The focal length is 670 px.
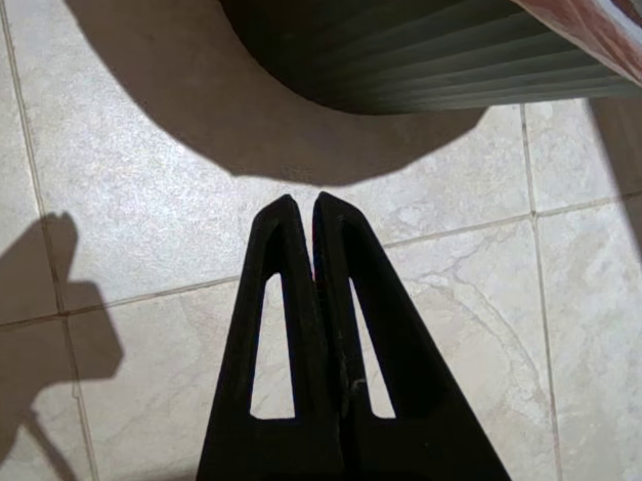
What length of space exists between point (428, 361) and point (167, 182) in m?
0.288

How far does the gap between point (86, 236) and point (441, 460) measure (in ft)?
0.989

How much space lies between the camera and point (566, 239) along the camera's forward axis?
46.7 centimetres

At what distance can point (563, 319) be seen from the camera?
18.54 inches

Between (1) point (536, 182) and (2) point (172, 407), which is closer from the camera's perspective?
(2) point (172, 407)

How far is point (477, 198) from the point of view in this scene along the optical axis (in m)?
0.437

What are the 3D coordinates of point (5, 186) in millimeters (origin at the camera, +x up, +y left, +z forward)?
(28, 163, 325)

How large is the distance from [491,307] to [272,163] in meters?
0.176

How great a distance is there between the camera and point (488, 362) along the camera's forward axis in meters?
0.450

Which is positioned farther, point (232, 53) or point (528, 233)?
point (528, 233)

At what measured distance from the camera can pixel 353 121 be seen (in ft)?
1.309

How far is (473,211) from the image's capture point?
436 millimetres

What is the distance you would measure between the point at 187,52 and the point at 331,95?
0.269ft

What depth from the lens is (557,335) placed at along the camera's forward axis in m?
0.470

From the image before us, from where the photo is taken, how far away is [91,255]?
0.345 m

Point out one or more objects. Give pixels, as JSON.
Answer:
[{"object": "bin", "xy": [369, 25]}]

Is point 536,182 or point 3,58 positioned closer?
point 3,58

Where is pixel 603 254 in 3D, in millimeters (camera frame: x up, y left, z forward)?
(-10, -191, 481)
